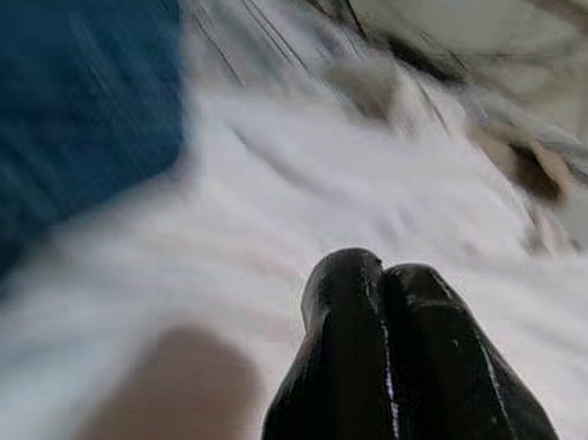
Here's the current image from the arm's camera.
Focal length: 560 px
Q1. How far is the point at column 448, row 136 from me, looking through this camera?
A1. 29.9 cm

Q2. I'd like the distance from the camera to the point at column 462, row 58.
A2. 88.6 cm

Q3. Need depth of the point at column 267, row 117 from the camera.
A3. 26.2 cm

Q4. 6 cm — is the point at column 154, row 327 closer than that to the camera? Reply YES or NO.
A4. NO

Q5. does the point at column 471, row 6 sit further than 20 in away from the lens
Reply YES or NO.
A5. YES

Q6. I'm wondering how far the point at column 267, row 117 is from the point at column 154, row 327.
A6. 14.5 cm

